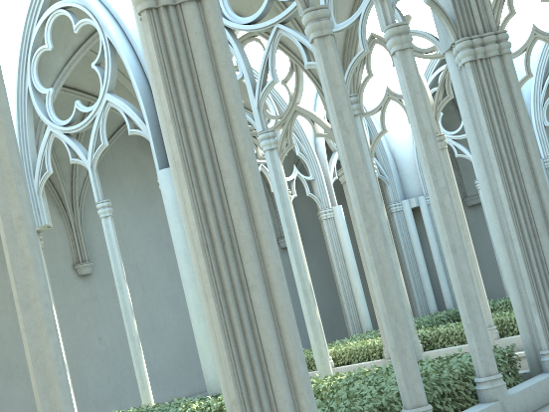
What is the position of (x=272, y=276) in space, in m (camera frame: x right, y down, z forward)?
(-0.02, 0.44, 5.52)

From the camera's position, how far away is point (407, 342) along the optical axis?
6896mm

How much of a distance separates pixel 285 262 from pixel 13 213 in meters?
22.7

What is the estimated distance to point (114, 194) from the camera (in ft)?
73.1

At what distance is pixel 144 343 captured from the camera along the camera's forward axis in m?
21.7

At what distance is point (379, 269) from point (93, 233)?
50.3ft

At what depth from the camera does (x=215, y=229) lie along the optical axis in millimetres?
5513

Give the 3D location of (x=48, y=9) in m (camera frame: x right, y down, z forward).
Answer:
(-3.56, -3.09, 13.78)

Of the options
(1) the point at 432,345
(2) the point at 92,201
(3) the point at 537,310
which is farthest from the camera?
(2) the point at 92,201

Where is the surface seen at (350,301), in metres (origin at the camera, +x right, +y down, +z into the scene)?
(1.83, 2.30, 21.47)

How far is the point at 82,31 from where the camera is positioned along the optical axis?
15.0 m

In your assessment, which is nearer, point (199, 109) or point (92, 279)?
point (199, 109)

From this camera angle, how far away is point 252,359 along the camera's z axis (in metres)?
5.42

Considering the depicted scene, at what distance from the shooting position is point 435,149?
319 inches

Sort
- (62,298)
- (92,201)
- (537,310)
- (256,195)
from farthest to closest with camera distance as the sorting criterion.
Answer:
(92,201), (62,298), (537,310), (256,195)

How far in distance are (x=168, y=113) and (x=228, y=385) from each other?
1.75 meters

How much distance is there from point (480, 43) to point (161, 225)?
15.0 metres

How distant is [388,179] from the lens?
24469mm

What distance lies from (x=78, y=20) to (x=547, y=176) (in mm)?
13363

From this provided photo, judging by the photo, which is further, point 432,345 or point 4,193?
point 432,345

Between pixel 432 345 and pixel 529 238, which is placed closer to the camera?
pixel 529 238

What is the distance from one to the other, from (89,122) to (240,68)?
3.05 metres

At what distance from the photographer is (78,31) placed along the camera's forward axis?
13440 mm
